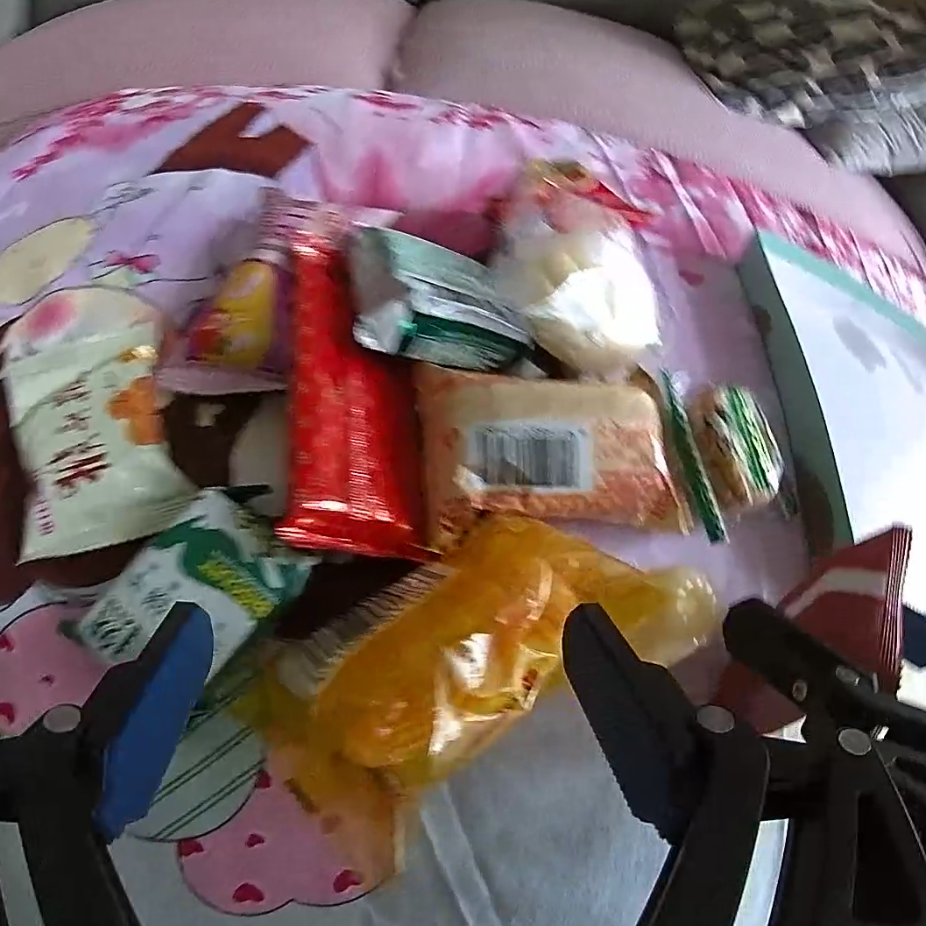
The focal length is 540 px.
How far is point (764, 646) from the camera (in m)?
0.12
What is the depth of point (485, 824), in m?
0.13
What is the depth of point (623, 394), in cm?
16.7
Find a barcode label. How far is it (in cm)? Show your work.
Pixel: (540, 456)
Edges: (528, 488), (532, 422)
Span in pixels = sqrt((532 - 528)^2 + (488 - 422)^2) = 66 px
Actual span: about 2.0 cm
Depth = focal length * actual span / span in pixels = 540 * 2.0 / 66 = 16.4 cm
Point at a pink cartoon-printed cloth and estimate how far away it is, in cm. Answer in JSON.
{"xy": [262, 884], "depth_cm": 11.8}
